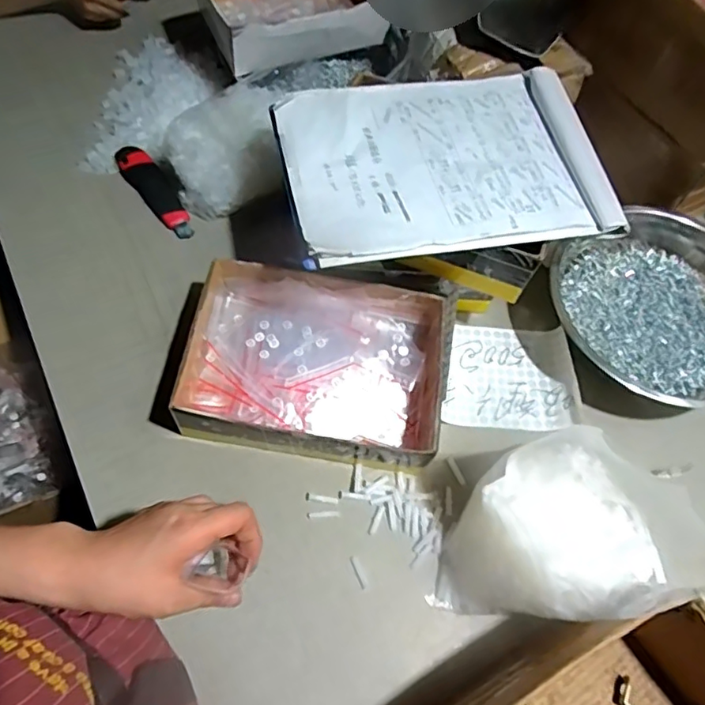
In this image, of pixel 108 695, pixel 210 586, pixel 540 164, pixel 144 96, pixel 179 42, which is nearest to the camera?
pixel 108 695

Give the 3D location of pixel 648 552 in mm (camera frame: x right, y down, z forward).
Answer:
(254, 173, 487)

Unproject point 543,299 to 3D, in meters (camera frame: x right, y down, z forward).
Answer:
(0.223, -0.062, 0.665)

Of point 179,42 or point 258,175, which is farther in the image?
point 179,42

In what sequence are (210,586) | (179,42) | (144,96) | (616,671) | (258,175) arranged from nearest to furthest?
(210,586) < (616,671) < (258,175) < (144,96) < (179,42)

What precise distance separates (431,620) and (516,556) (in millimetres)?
107

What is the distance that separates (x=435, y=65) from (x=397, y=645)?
632mm

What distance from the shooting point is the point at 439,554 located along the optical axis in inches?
20.98

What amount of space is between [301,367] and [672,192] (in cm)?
51.2

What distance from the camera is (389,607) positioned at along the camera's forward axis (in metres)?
0.506

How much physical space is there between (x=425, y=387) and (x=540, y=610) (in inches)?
8.85

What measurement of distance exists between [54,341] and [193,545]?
15.22 inches

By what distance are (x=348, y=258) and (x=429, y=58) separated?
338mm

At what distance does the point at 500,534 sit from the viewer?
1.571 ft

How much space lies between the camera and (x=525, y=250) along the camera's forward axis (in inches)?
20.50

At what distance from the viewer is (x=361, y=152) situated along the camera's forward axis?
55.5 cm

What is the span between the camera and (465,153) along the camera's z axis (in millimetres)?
560

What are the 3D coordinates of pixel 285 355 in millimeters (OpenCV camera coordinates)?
(-69, 3, 560)

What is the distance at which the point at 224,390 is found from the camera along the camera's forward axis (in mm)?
544

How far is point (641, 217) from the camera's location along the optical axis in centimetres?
66.0

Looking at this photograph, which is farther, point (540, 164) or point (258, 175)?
point (258, 175)

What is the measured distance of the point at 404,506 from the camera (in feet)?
1.798

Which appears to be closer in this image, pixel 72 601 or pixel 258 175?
pixel 72 601
